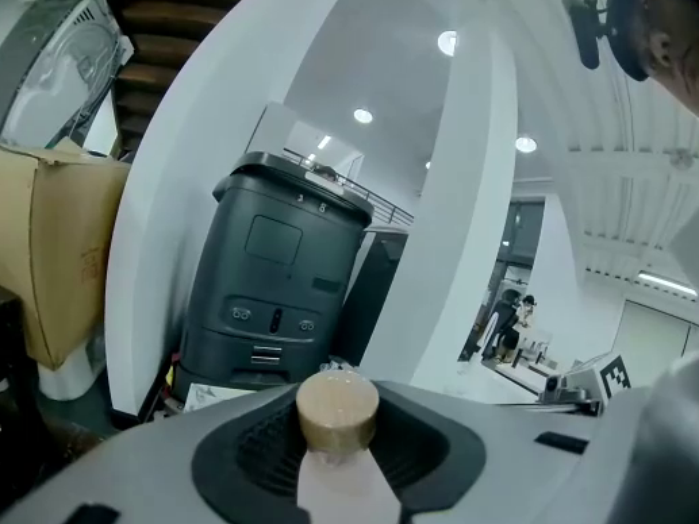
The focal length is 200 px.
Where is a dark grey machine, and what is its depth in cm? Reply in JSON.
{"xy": [273, 280], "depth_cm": 63.5}
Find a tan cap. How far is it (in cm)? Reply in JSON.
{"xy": [337, 409], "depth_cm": 8.8}
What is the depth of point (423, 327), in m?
0.553
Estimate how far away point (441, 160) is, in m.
0.624
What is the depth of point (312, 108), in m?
4.183
